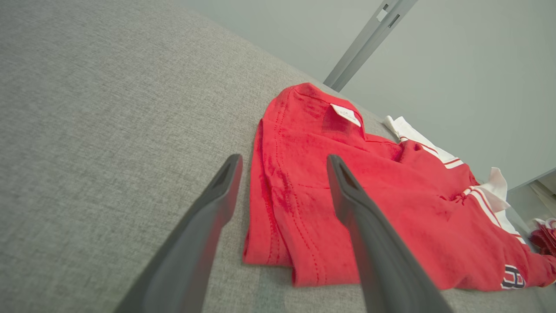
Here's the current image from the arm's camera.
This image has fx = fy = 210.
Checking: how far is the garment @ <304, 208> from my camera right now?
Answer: 14.1 centimetres
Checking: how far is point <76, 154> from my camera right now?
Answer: 10.1 centimetres
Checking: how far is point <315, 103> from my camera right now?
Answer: 21.1 centimetres
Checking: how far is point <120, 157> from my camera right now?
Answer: 11.0 centimetres
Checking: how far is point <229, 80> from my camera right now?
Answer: 20.0 centimetres
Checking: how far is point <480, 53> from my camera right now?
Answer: 53.3 centimetres
